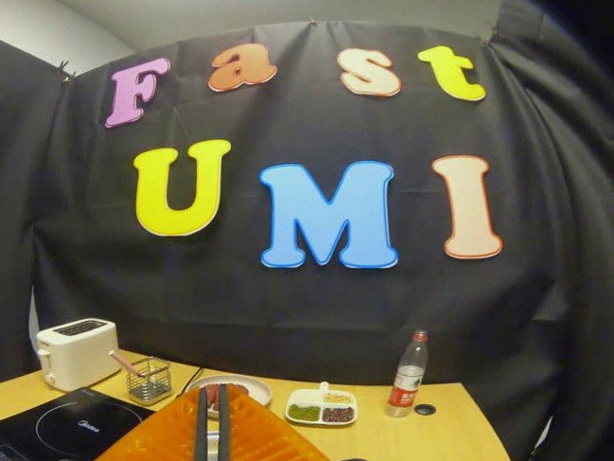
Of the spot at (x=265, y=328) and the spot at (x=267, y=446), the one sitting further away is the spot at (x=265, y=328).
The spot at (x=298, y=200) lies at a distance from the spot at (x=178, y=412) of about 74.8 centimeters.
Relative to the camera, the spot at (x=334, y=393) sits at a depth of 66.3 centimeters.
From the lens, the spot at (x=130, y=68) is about 89.3 centimeters away.
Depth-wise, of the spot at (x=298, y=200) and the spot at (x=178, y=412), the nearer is the spot at (x=178, y=412).
